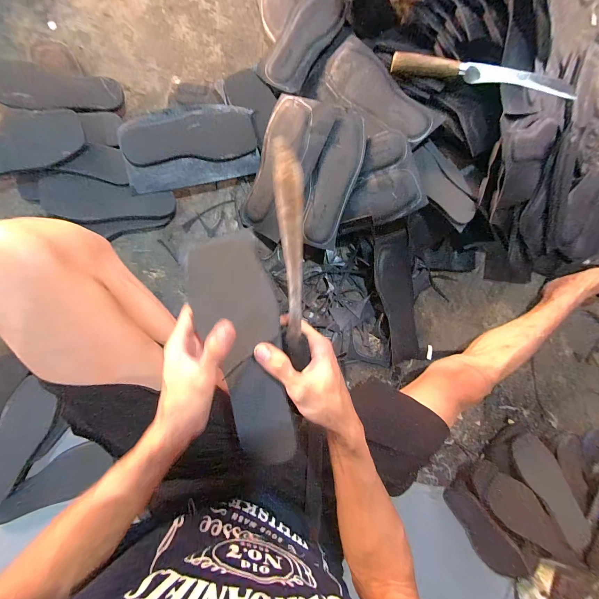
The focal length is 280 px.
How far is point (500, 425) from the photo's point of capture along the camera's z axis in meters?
0.724

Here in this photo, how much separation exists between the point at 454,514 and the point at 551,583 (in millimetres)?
238

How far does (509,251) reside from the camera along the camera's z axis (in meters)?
0.692

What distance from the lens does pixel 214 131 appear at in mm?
571

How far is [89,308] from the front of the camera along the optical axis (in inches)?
12.20

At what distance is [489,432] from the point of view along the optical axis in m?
0.722

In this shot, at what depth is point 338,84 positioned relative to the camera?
59.4 cm

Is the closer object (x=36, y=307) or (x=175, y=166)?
(x=36, y=307)

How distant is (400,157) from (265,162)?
27.8 centimetres

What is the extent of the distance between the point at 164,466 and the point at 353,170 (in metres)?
0.577

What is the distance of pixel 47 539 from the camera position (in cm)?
27.3

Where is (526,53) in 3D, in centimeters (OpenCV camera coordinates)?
(44.1, -47.8, 54.1)

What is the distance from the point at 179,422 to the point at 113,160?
53.3 centimetres

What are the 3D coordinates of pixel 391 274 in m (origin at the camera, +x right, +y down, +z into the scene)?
(0.216, -0.059, 0.652)

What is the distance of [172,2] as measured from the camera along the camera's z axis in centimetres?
61.7

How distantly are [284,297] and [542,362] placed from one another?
0.726 metres

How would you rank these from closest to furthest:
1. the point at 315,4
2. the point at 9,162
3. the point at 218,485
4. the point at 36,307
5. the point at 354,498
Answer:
the point at 36,307, the point at 354,498, the point at 218,485, the point at 9,162, the point at 315,4

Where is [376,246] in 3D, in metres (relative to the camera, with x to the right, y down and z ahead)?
(0.170, -0.117, 0.618)

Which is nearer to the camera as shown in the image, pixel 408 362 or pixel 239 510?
pixel 239 510

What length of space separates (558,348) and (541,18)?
28.48 inches

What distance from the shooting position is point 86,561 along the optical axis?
281 millimetres

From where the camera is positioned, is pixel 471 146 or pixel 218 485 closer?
pixel 218 485

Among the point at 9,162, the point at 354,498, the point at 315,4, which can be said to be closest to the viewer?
the point at 354,498
